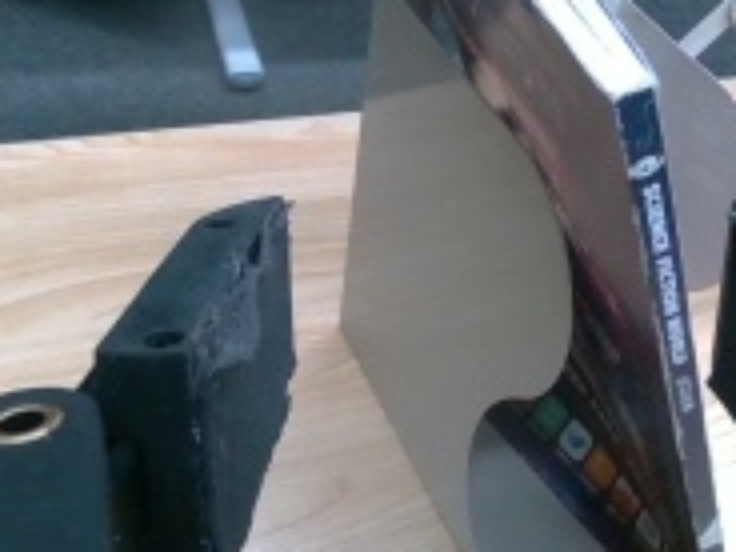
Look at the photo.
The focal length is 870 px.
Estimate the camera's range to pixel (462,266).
261 millimetres.

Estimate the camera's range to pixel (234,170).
465 millimetres.

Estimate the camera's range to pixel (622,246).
150 millimetres.

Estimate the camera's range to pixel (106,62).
1653 millimetres.

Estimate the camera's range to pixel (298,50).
1745 millimetres.

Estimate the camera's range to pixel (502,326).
245 millimetres.

